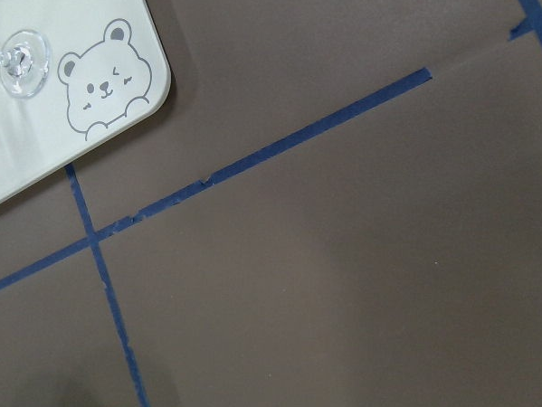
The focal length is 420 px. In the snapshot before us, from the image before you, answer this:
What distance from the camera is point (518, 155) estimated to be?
27.3cm

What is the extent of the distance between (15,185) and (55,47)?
14.6 centimetres

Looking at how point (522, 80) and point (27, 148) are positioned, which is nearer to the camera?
point (522, 80)

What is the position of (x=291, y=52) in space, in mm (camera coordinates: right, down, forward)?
(16, -120, 328)

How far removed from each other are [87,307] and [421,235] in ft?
1.013

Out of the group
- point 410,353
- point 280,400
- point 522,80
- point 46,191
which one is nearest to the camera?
point 522,80

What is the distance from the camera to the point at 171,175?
1.203 feet

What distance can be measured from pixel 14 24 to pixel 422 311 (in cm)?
47.6

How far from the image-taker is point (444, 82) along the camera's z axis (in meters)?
0.289

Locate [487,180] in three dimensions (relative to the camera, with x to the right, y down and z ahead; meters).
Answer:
(0.145, -0.016, 0.280)

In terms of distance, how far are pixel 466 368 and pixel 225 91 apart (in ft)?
0.900

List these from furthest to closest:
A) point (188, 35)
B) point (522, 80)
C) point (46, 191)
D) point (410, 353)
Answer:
point (46, 191) > point (188, 35) > point (410, 353) > point (522, 80)

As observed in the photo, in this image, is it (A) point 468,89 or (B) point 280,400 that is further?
(B) point 280,400

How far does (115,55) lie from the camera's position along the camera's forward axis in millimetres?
385

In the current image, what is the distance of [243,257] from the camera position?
1.123 feet

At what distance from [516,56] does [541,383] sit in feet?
0.699

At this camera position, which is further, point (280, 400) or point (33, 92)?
point (33, 92)

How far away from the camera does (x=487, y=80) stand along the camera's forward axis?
279mm

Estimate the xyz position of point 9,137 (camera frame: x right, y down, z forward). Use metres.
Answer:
(-0.271, -0.068, 0.434)

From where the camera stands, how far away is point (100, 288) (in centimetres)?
39.4

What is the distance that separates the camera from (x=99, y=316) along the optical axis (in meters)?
0.394

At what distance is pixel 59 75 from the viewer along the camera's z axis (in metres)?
0.410

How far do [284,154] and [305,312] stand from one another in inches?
4.90
